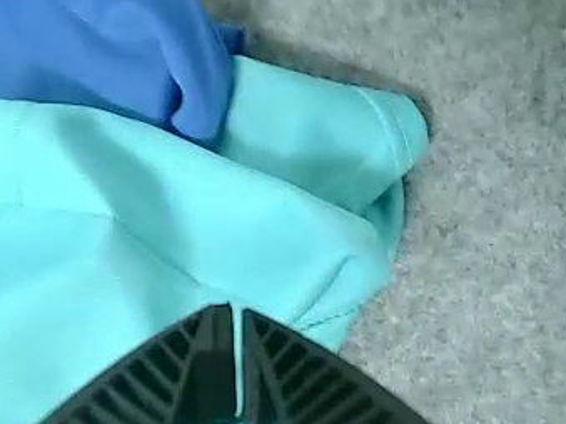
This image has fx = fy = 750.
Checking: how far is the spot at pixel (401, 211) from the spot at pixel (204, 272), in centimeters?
The distance is about 7.6 cm.
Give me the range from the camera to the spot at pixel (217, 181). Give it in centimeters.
The spot at pixel (217, 181) sits about 23.3 cm away.
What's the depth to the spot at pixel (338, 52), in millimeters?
Depth: 273 mm.
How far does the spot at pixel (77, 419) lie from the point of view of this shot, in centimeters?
10.0 cm.
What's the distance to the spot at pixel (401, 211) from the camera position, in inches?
It's about 10.4 in away.
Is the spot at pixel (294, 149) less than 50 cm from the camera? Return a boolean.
True
